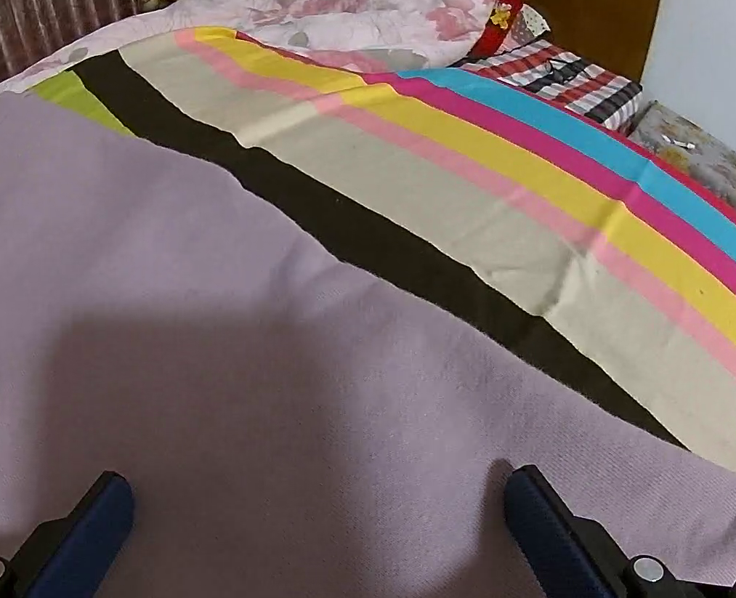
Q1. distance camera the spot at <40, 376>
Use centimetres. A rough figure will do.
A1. 11 cm or so.

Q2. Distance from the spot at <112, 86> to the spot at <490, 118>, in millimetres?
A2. Looks like 288 mm.

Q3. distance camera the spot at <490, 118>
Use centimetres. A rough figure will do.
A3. It's about 30 cm away.

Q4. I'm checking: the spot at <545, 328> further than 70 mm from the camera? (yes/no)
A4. yes

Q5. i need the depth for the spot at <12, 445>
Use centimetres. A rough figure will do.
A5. The depth is 10 cm.

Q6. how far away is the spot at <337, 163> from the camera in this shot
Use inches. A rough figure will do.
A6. The camera is 9 in from the spot at <337, 163>.

